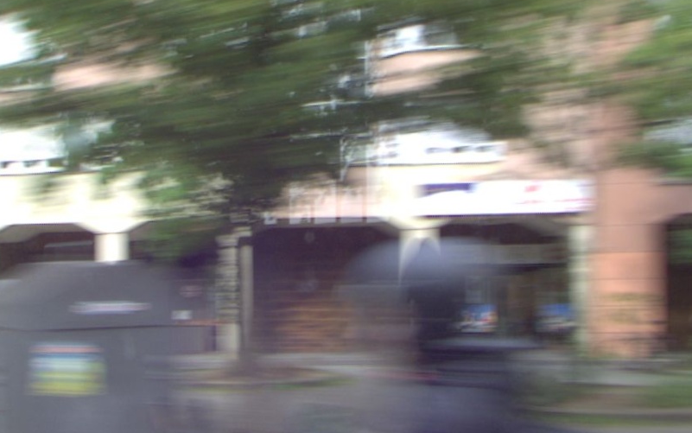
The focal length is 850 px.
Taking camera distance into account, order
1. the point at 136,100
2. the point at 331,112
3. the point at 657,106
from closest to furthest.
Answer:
the point at 136,100
the point at 331,112
the point at 657,106

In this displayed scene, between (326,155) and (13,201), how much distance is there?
1614cm

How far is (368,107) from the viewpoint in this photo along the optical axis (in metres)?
7.53

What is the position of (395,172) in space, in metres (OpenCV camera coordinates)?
(1.11, -1.01, 21.43)

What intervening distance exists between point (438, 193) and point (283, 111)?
1446 centimetres

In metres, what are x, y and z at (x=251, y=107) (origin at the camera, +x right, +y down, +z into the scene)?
(-0.81, -0.87, 7.20)

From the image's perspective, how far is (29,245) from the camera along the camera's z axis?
77.3ft

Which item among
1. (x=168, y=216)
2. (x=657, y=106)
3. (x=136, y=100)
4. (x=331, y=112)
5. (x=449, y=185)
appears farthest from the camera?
(x=449, y=185)

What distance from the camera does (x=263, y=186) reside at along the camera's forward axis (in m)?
8.11

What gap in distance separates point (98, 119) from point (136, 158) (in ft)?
1.65

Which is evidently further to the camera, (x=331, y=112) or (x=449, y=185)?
(x=449, y=185)

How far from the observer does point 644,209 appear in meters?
21.3

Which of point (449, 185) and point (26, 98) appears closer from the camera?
point (26, 98)

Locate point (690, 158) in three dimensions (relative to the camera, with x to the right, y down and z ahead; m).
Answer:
(6.47, -1.00, 17.41)

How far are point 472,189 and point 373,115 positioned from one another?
1337 centimetres

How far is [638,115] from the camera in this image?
12.0 m

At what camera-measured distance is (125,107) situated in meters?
6.46

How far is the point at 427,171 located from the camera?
70.4ft

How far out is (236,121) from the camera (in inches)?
278

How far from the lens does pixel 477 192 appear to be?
2132 cm

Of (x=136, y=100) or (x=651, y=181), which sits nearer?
(x=136, y=100)

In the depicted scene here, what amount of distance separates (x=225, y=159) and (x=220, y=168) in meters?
1.11

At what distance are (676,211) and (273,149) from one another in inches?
600
